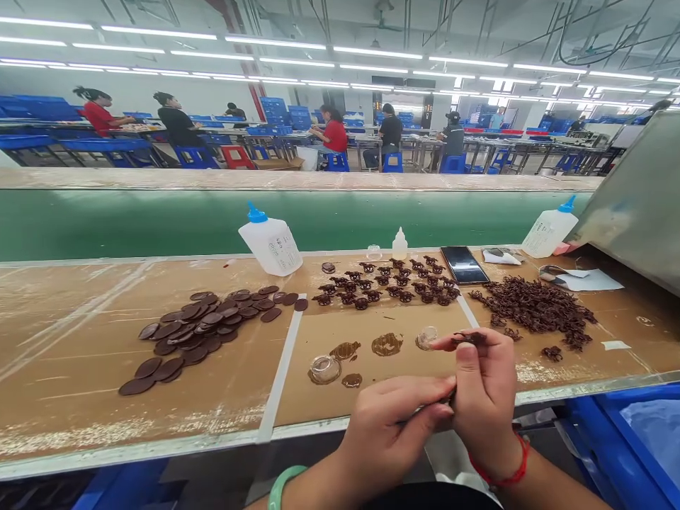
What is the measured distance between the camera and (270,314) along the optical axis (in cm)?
45.0

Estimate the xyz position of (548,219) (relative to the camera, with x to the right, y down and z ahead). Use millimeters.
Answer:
(472, -111, 406)

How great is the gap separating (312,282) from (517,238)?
62.7 centimetres

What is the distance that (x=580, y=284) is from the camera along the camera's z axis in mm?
370

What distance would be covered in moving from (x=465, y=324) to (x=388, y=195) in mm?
803

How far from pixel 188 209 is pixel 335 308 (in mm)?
968

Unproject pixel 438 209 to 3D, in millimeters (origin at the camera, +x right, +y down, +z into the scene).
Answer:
(382, -240, 819)

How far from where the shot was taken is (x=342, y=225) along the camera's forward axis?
79.3cm

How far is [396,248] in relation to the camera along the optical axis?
508 mm

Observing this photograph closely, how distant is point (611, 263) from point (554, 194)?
75.3cm

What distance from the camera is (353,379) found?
311mm

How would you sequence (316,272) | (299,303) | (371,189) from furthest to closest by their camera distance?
(371,189) → (316,272) → (299,303)

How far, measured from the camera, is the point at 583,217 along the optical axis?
410 mm

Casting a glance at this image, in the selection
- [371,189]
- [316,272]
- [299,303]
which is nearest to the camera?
[299,303]

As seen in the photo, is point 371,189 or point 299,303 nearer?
point 299,303

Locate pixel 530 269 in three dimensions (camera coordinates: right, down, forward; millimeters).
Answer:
(443, 45, 432)

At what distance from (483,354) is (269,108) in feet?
25.025

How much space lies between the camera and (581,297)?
1.132 feet

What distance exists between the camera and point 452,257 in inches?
19.78

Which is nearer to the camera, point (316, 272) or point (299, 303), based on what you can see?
point (299, 303)

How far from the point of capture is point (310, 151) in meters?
3.530

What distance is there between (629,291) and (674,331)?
122 millimetres
